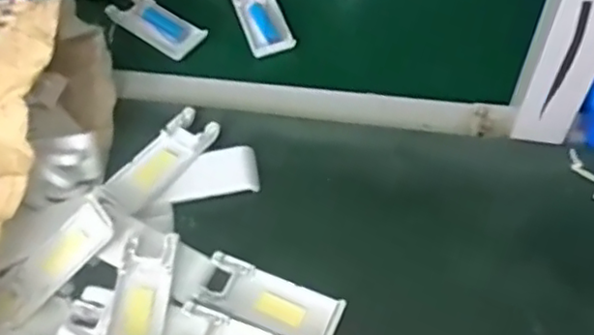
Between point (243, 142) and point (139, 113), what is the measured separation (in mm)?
93

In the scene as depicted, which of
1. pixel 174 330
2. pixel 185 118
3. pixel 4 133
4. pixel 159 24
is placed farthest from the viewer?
pixel 159 24

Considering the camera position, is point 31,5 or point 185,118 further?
point 185,118

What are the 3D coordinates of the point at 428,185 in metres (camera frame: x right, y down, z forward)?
(0.107, 0.015, 0.518)

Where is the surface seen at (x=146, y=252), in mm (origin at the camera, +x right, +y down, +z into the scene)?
(-110, 62, 465)

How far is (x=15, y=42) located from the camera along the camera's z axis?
1.536 ft

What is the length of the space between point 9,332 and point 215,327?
0.15 meters

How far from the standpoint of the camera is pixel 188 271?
46.7 cm

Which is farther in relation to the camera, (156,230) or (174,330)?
(156,230)

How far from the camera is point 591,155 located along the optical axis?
497mm

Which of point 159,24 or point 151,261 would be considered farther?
point 159,24

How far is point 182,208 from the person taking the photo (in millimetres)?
510

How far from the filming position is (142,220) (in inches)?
19.54

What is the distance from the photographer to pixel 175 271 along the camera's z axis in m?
0.46

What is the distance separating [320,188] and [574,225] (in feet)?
0.64

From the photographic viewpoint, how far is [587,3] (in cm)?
38.4

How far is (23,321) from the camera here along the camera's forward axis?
45.5 centimetres

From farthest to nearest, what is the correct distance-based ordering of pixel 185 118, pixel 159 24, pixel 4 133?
pixel 159 24, pixel 185 118, pixel 4 133

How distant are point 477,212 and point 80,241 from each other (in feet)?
0.99

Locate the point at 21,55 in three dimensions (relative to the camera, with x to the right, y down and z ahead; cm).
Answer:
(-20.3, -8.2, 46.9)

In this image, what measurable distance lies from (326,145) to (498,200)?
0.476ft

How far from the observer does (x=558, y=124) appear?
0.48 metres

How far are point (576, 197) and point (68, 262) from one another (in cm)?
38.3
